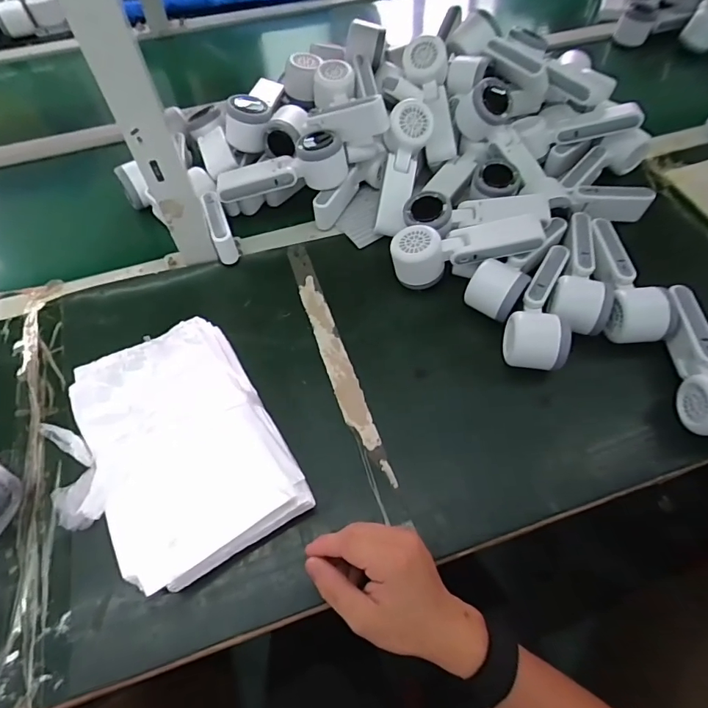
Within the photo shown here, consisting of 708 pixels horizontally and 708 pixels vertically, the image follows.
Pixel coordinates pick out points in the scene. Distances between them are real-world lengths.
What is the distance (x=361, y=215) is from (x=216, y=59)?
631mm

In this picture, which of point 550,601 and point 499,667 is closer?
point 499,667

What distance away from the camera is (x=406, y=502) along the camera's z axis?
0.422 meters

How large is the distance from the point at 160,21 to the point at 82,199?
105.9 cm

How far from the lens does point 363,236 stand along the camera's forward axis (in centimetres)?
59.5

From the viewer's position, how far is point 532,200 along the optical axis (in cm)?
52.5

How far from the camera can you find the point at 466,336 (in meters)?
0.509

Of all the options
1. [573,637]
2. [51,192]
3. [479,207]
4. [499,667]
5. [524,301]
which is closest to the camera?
[499,667]

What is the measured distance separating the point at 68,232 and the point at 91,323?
5.404ft

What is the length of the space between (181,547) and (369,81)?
2.036ft

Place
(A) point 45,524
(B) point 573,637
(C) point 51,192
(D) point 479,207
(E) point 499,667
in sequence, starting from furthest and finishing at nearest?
1. (C) point 51,192
2. (B) point 573,637
3. (D) point 479,207
4. (A) point 45,524
5. (E) point 499,667

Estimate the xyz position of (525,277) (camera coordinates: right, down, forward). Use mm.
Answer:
(187, -83, 496)

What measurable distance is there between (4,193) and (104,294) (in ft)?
5.766

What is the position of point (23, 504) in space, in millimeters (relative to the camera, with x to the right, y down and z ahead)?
(-305, 139, 420)

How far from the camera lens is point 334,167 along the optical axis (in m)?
0.583

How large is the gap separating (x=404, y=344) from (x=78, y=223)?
71.46 inches

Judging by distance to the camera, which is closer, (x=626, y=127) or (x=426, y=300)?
(x=426, y=300)

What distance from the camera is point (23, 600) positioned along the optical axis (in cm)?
37.9

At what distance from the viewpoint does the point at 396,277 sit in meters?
0.552

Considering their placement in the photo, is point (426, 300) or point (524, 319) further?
point (426, 300)

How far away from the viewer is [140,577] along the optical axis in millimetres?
349

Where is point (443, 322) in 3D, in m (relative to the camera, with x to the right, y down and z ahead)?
(0.101, -0.036, 0.513)

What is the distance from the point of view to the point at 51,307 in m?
0.528
